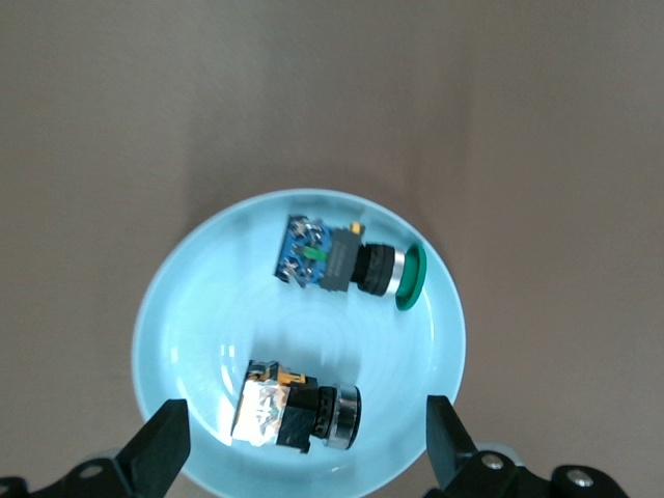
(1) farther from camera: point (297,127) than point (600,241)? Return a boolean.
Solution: False
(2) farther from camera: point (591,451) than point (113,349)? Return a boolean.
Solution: True
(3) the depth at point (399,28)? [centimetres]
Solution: About 23.2 cm
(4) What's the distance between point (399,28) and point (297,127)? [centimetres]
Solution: About 8.4 cm
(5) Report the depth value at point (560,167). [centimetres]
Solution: About 25.6 cm
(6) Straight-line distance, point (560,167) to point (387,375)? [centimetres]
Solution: About 17.3 cm
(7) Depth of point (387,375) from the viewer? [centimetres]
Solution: About 25.0 cm
